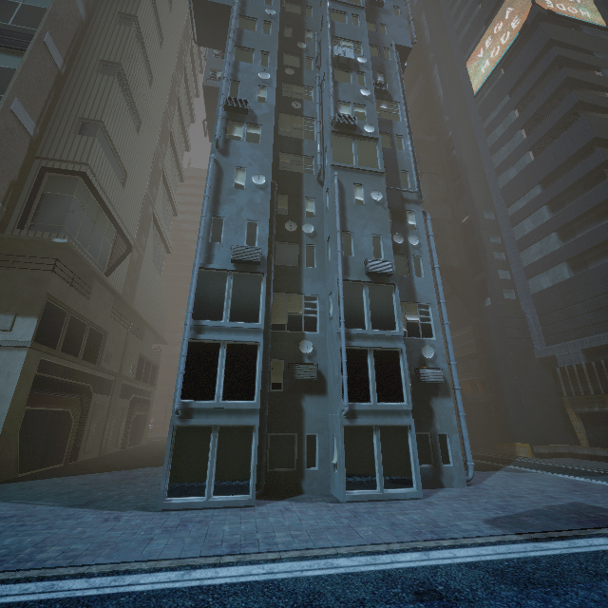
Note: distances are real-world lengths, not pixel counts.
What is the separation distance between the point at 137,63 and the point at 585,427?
45775 millimetres

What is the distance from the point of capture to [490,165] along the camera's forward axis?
32938 millimetres

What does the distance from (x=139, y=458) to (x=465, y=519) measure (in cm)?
2212

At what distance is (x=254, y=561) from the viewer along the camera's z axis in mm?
6297

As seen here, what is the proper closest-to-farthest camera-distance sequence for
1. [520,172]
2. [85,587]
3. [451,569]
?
[85,587], [451,569], [520,172]

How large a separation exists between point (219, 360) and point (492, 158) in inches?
1468

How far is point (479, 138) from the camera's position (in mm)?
34781

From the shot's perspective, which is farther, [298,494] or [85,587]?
[298,494]

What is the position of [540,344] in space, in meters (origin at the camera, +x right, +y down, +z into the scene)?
(20.12, 3.44, 25.91)

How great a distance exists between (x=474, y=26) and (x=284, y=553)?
5496cm

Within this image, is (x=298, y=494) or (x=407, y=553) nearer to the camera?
(x=407, y=553)

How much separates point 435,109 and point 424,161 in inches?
357

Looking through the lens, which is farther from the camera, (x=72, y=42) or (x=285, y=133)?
(x=72, y=42)

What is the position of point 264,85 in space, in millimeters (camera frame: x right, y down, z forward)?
(-2211, -12226, 17047)

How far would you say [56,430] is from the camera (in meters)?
18.0

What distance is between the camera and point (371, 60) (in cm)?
2223

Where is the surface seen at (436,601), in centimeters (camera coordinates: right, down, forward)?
(214, 480, 490)

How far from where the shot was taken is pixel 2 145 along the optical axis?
16500mm

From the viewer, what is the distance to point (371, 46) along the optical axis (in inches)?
906

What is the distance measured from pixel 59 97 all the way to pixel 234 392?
80.2 feet

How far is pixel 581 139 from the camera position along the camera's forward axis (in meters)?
24.1

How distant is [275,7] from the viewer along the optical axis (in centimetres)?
1980

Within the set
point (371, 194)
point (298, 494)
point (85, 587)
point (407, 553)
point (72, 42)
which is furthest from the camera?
point (72, 42)
